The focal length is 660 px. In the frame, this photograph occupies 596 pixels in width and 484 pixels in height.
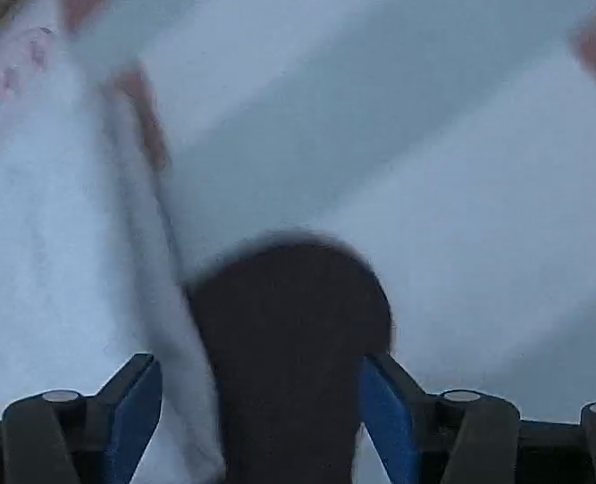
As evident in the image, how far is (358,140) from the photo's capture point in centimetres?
20.2

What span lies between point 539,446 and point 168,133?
20.5cm

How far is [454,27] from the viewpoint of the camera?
7.72 inches

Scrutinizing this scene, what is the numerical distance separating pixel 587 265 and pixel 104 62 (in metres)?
0.25

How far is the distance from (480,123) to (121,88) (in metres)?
0.18

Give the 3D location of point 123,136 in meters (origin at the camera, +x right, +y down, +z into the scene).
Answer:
(-0.069, -0.042, 0.255)

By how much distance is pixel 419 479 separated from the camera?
95mm

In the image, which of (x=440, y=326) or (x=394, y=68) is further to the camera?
(x=394, y=68)

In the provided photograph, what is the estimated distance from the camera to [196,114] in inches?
9.95

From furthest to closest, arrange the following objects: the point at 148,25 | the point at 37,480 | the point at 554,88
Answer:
the point at 148,25 > the point at 554,88 > the point at 37,480

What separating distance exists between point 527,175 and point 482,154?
1.6 cm

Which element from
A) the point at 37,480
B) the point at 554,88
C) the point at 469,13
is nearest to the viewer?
the point at 37,480

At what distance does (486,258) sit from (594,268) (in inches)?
1.14

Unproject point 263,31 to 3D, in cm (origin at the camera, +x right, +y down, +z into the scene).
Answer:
(-1.3, -8.2, 24.9)

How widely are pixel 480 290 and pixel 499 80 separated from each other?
0.203ft

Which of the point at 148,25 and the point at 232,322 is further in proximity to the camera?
the point at 148,25

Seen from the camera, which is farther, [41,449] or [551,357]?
[551,357]

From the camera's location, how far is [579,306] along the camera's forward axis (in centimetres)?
14.7

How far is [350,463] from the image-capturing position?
16.6 cm

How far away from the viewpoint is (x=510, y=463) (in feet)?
0.25

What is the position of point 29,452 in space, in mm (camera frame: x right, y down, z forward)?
(-33, 27, 76)

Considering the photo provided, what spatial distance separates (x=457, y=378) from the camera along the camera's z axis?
0.16 m

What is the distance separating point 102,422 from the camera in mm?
95
